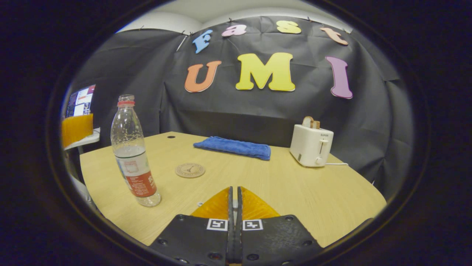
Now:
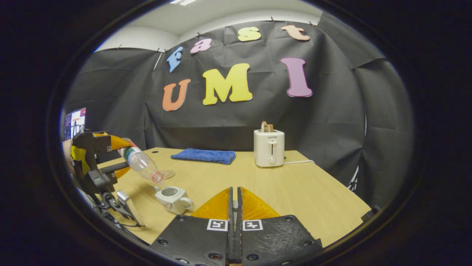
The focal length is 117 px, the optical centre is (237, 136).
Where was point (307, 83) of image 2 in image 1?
[349, 85]
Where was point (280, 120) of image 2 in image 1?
[321, 118]
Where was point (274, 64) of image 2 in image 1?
[318, 60]
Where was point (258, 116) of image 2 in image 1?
[299, 110]
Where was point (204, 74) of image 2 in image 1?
[239, 57]
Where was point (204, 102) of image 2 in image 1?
[237, 87]
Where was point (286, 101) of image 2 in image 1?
[328, 99]
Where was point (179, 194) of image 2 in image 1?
hidden
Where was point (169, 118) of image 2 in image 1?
[191, 100]
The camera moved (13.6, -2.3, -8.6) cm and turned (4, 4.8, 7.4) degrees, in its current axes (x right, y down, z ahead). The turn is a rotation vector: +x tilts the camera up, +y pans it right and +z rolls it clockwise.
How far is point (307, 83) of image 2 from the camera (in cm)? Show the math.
Same point in image 1: (349, 85)
Lens distortion: too large to triangulate
Depth ~ 50.7 cm
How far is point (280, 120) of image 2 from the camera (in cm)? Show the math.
Same point in image 1: (321, 118)
Lens distortion: too large to triangulate
Depth ~ 62.8 cm
